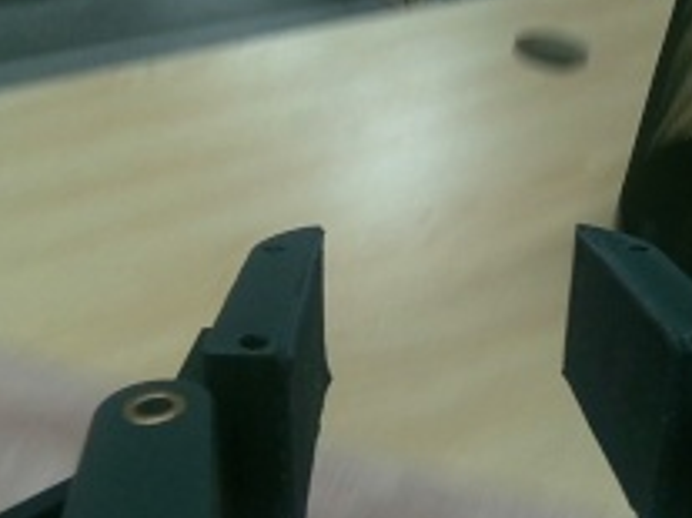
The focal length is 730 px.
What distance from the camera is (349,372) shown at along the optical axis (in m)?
0.275

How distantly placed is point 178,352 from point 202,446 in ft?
0.728

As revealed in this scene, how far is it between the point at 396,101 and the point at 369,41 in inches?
2.77

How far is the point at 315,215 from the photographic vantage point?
1.110 ft

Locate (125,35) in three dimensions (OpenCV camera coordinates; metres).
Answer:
(-0.498, -0.508, 1.646)

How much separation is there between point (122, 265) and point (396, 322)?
119 millimetres

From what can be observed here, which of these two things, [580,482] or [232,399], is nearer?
[232,399]

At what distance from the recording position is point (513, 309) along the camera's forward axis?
301mm

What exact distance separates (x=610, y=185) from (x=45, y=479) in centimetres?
28.6

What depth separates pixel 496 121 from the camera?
40.2cm

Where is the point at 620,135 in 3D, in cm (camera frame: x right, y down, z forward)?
(15.4, -6.9, 39.8)

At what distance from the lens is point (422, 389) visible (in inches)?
10.63

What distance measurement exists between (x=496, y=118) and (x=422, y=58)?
0.246 feet

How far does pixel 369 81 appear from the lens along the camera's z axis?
427 mm

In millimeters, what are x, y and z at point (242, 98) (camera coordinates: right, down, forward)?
(-58, -90, 407)

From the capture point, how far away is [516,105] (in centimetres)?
41.7

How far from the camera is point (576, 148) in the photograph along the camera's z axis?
388mm

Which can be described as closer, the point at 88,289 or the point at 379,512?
the point at 379,512

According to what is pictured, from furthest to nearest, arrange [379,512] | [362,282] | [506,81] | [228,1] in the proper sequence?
[228,1]
[506,81]
[362,282]
[379,512]

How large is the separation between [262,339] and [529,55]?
426 millimetres

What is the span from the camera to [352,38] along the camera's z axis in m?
0.465

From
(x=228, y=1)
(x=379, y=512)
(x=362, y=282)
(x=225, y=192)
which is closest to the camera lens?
(x=379, y=512)

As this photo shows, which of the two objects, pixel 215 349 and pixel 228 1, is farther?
pixel 228 1
